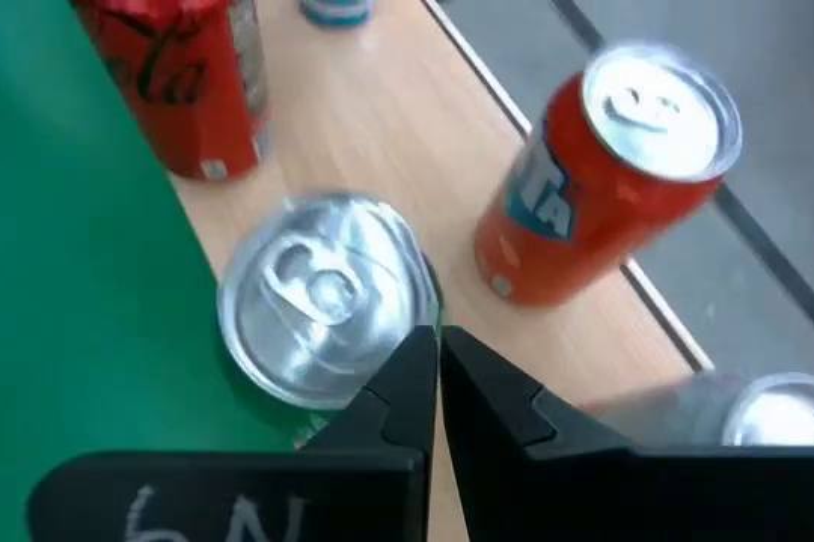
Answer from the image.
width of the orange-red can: 5.7 cm.
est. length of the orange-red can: 12.6 cm.
